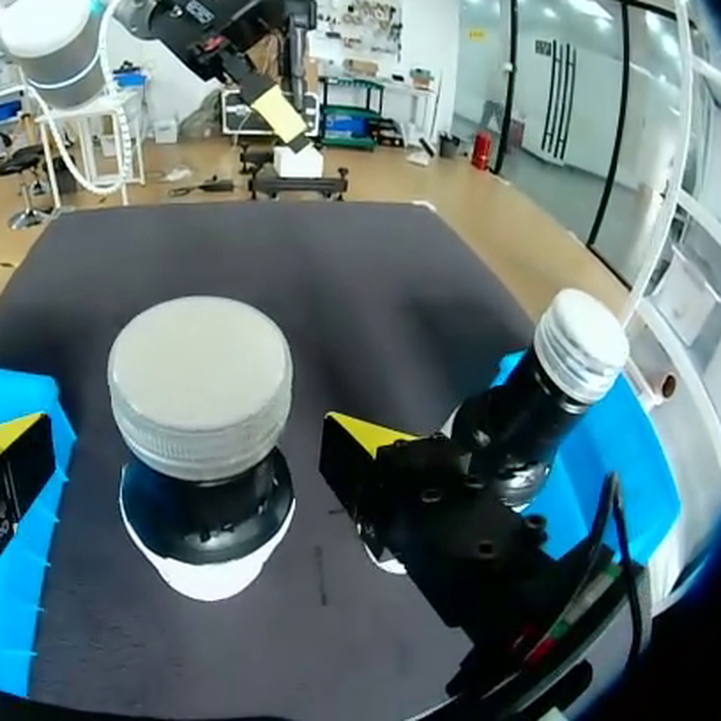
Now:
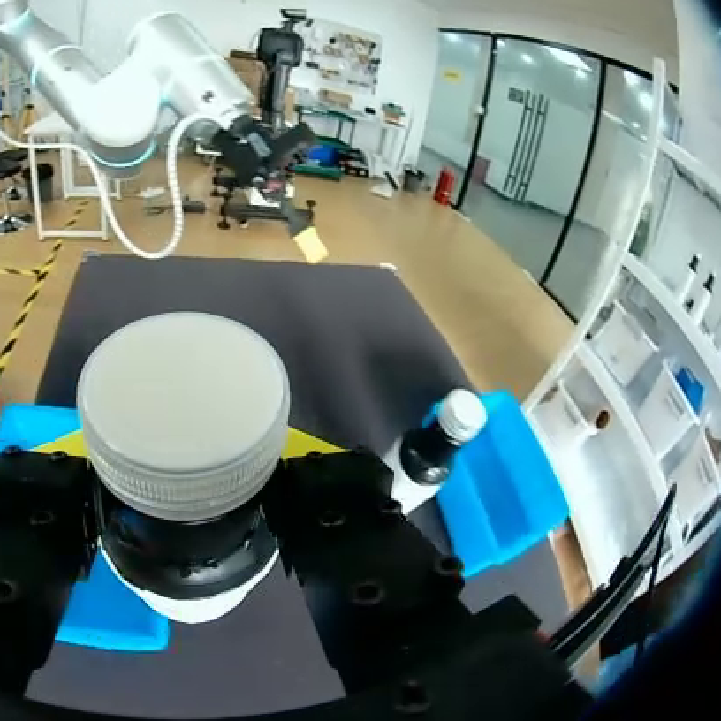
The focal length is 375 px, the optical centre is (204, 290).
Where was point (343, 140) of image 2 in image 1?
[373, 109]
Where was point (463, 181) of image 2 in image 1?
[500, 145]
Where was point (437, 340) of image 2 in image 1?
[493, 283]
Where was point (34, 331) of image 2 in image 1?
hidden
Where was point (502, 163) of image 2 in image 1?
[537, 121]
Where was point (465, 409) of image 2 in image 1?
[586, 324]
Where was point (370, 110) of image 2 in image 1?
[397, 77]
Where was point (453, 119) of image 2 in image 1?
[483, 81]
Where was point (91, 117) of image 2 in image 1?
[14, 35]
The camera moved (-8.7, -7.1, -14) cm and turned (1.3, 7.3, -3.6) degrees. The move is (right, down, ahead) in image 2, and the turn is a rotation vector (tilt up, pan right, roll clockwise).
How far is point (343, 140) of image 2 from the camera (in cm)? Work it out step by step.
In image 1: (373, 109)
Lens distortion: too large to triangulate
Depth by eye ≈ 395.5 cm
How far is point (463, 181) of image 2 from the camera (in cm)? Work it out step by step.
In image 1: (500, 145)
Lens distortion: too large to triangulate
Depth by eye ≈ 353.8 cm
